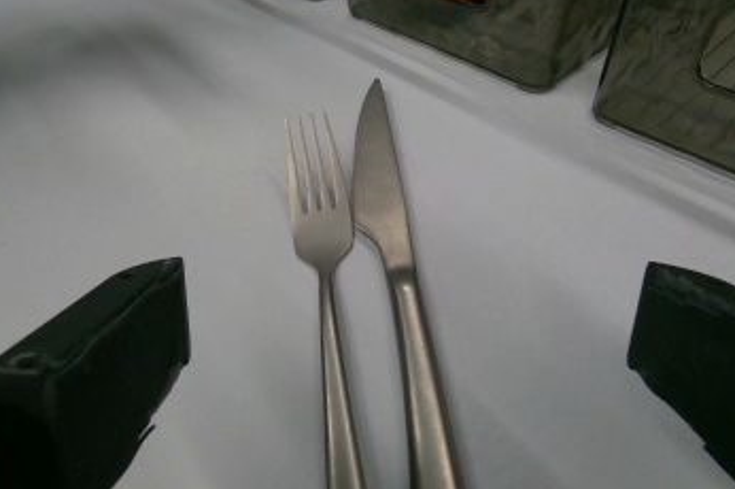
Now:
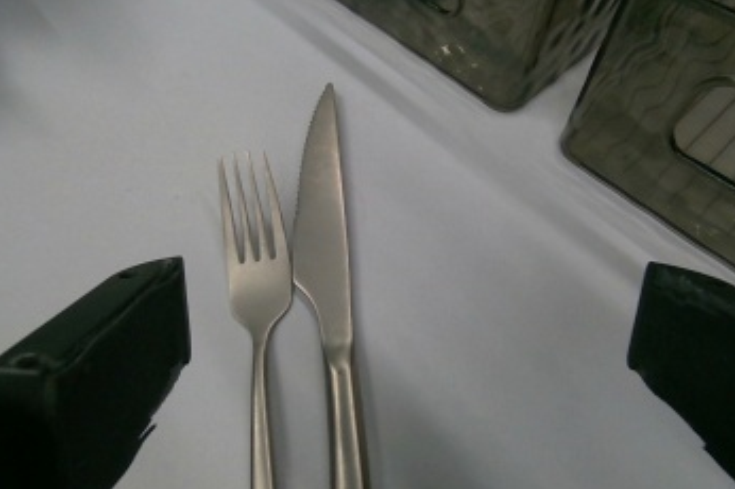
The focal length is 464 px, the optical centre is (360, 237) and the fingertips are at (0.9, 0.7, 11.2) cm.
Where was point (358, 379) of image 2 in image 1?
[422, 300]
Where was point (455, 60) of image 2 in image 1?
[488, 52]
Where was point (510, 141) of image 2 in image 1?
[546, 113]
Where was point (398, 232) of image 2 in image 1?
[449, 184]
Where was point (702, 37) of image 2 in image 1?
out of view
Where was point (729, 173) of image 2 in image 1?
out of view
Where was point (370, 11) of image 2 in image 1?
[408, 29]
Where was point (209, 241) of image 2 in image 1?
[273, 203]
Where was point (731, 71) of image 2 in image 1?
out of view
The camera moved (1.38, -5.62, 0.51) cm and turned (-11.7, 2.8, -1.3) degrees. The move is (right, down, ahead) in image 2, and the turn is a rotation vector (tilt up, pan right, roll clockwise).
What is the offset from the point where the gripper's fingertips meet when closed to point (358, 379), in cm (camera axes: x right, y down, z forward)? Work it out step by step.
Match in image 1: (422, 300)
Lens distortion: small
Corrected for the turn = (422, 300) rotated by (11.7, -2.8, 1.3) degrees = (398, 206)
Disparity in y = 206 - 379 = -173 px
Pixels from centre = 206 - 237 = -31 px
Depth = (focal length * move down - pixels from centre * move ahead) / disparity = (464 * (-5.62) - (-31) * 0.51) / (-173) = (-2607.68 - (-15.81)) / (-173) = -2591.87 / (-173) = 15.0 cm
Right of the camera = (x - centre x) * depth / focal length = (358 - 360) * 15.0 / 464 = -0.1 cm
Down from the camera = (y - centre y) * depth / focal length = (379 - 237) * 15.0 / 464 = 4.6 cm
From the fingertips = (right, down, depth) - fingertips = (-0.1, 4.6, 15.0) - (0.9, 0.7, 11.2) = (-1.0, 3.9, 3.8) cm
Is that point where the fingertips would close? no
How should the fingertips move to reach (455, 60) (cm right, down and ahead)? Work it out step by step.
Match in image 1: (488, 52)
Lens distortion: small
Corrected for the turn = (488, 52) rotated by (11.7, -2.8, 1.3) degrees = (482, -63)
Disparity in y = -63 - 60 = -123 px
Pixels from centre = -63 - 237 = -300 px
Depth = (focal length * move down - pixels from centre * move ahead) / disparity = (464 * (-5.62) - (-300) * 0.51) / (-123) = (-2607.68 - (-153)) / (-123) = -2454.68 / (-123) = 20.0 cm
Right of the camera = (x - centre x) * depth / focal length = (455 - 360) * 20.0 / 464 = 4.1 cm
Down from the camera = (y - centre y) * depth / focal length = (60 - 237) * 20.0 / 464 = -7.6 cm
From the fingertips = (right, down, depth) - fingertips = (4.1, -7.6, 20.0) - (0.9, 0.7, 11.2) = (3.2, -8.3, 8.8) cm
Is that point where the fingertips would close? no
